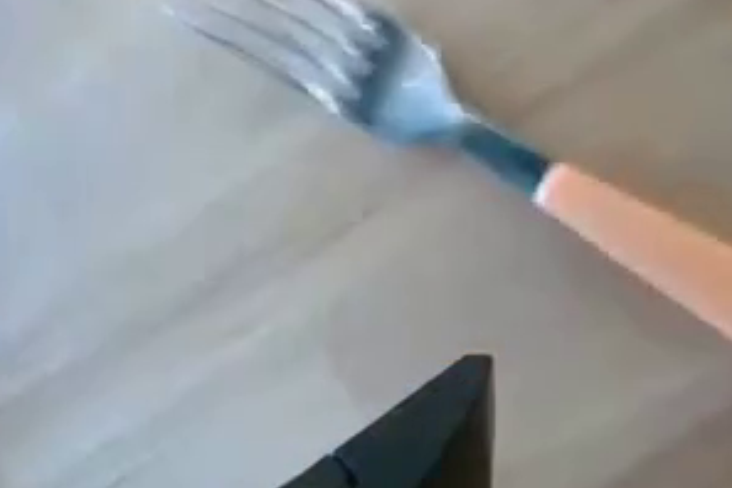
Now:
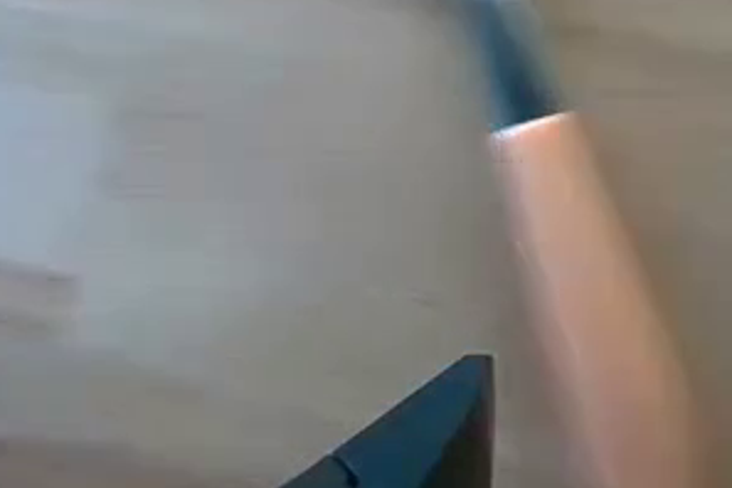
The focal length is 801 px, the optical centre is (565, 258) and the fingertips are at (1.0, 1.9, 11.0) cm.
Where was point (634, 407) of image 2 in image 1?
out of view
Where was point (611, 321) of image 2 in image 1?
[690, 256]
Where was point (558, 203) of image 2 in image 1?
[602, 212]
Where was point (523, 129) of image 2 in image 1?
[547, 188]
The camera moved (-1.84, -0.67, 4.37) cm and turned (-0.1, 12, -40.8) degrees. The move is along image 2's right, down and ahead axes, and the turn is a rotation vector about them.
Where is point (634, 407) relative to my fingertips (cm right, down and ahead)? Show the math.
In image 1: out of view, so can't triangulate
Depth by eye ≈ 11.4 cm
Right of the camera = (x - centre x) * depth / focal length = (634 - 565) * 11.4 / 801 = 1.0 cm
Down from the camera = (y - centre y) * depth / focal length = (407 - 258) * 11.4 / 801 = 2.1 cm
Offset = (right, down, depth) - fingertips = (1.0, 2.1, 11.4) - (1.0, 1.9, 11.0) = (0.0, 0.2, 0.4) cm
Between the fingers? yes
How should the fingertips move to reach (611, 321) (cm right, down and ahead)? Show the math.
In image 1: (690, 256)
Lens distortion: small
Corrected for the turn = (690, 256) rotated by (0.1, -12, 40.8) degrees = (507, 279)
Parallax in x = 507 - 611 = -104 px
Pixels from centre = 507 - 565 = -58 px
Depth = (focal length * move right - pixels from centre * move ahead) / parallax = (801 * (-1.84) - (-58) * 4.37) / (-104) = (-1473.84 - (-253.46)) / (-104) = -1220.38 / (-104) = 11.7 cm
Right of the camera = (x - centre x) * depth / focal length = (611 - 565) * 11.7 / 801 = 0.7 cm
Down from the camera = (y - centre y) * depth / focal length = (321 - 258) * 11.7 / 801 = 0.9 cm
Offset = (right, down, depth) - fingertips = (0.7, 0.9, 11.7) - (1.0, 1.9, 11.0) = (-0.3, -1.0, 0.7) cm
Between the fingers? maybe
